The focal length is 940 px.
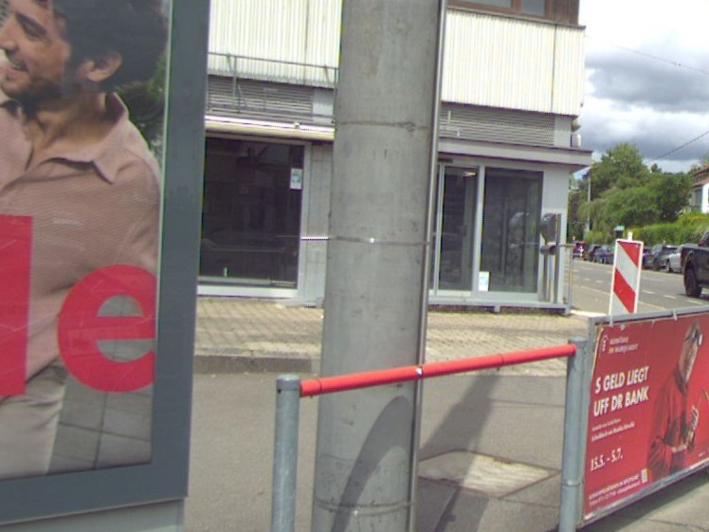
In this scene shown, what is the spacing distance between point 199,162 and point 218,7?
445mm

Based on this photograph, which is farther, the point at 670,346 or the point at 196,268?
the point at 670,346

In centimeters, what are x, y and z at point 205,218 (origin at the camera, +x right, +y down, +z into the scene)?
(-44, -14, 294)

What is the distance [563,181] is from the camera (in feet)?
49.3

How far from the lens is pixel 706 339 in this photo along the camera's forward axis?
17.2ft

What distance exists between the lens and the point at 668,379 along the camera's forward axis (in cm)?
487

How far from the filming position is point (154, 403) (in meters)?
7.10

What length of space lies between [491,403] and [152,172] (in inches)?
199

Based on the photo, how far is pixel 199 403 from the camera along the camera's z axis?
7076 mm

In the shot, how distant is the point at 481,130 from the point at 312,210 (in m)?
2.94

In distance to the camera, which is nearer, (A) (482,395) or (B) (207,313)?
(B) (207,313)

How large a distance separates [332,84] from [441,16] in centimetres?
1060

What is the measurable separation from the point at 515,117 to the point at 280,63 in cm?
381

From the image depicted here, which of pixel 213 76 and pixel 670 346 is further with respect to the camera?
pixel 670 346

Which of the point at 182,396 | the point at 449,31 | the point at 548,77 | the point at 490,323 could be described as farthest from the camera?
the point at 548,77

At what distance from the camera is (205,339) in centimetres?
288

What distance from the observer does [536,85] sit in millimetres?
14771

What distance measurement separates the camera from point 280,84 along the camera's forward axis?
13958 millimetres

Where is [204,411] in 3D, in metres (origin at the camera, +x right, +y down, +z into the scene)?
(-1.05, 1.00, 6.89)

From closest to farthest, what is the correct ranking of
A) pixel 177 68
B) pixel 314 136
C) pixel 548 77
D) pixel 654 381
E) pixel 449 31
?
1. pixel 177 68
2. pixel 449 31
3. pixel 654 381
4. pixel 314 136
5. pixel 548 77

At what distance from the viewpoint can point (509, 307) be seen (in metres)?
14.1

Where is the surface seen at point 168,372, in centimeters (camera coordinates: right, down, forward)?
(-156, 87, 828)

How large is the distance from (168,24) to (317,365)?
19.3 feet
